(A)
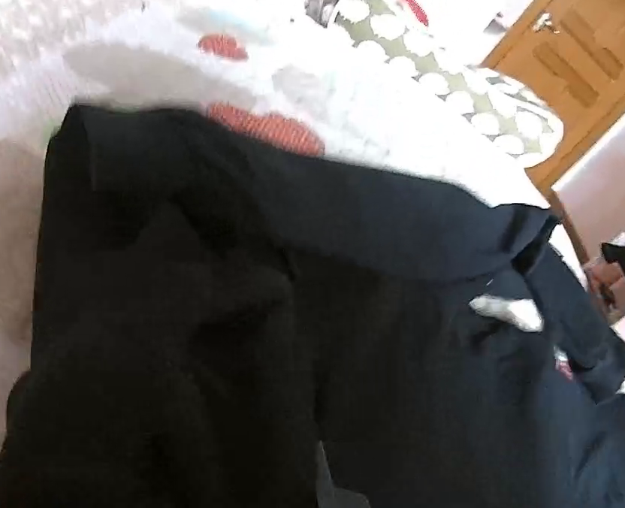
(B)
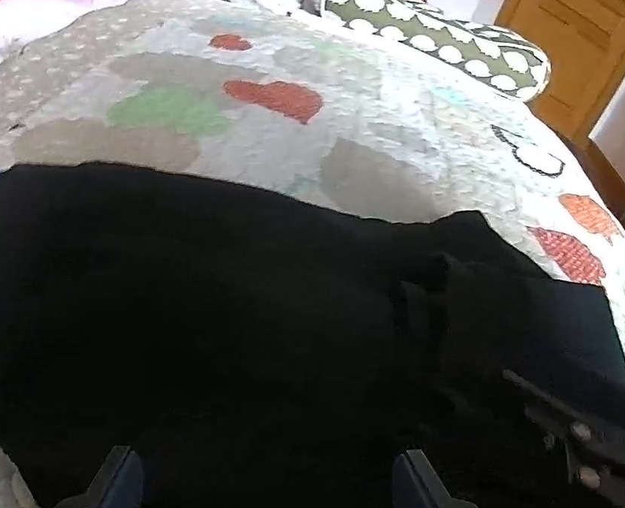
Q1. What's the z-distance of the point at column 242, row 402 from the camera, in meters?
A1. The depth is 0.153 m.

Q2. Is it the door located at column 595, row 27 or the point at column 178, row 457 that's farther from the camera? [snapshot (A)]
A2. The door located at column 595, row 27 is deeper.

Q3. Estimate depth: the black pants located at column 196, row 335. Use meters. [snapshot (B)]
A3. Somewhere near 0.158 m.

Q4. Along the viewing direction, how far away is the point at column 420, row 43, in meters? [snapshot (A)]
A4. 0.601 m, roughly.

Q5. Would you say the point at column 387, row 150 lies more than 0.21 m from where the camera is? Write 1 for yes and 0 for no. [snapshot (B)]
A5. 1

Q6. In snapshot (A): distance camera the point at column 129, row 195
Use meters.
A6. 0.174 m or so.

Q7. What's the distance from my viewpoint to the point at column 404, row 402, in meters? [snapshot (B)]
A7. 0.176 m, roughly.

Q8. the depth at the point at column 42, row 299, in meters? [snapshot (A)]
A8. Close to 0.135 m.

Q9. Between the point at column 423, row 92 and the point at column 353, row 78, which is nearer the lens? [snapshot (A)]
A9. The point at column 353, row 78, it seems.

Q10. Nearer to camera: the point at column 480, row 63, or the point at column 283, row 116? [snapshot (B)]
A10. The point at column 283, row 116.

